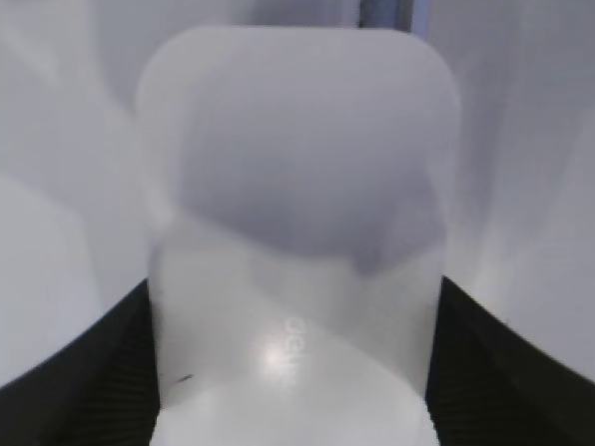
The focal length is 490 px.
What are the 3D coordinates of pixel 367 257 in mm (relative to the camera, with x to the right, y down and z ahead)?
(14, 7, 101)

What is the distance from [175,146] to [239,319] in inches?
1.52

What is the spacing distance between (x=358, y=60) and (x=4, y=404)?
7.8cm

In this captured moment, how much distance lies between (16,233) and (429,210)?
12.1 cm

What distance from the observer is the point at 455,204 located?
0.167 metres

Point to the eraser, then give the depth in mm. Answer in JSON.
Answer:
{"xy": [296, 182], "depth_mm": 94}

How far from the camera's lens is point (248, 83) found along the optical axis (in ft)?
0.291

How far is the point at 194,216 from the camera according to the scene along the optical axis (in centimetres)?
9.6

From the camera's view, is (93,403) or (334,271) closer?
(93,403)

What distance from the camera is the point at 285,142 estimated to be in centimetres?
9.2

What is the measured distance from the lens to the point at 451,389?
0.325 feet

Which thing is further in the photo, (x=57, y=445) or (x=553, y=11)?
(x=553, y=11)

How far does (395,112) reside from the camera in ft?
0.300

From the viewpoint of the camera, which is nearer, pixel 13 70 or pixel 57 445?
pixel 57 445

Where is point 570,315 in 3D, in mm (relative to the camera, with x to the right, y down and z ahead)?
(106, 36, 194)

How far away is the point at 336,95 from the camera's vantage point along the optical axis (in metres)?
0.090

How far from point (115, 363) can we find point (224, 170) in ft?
0.127

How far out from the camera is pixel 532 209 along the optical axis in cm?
17.1
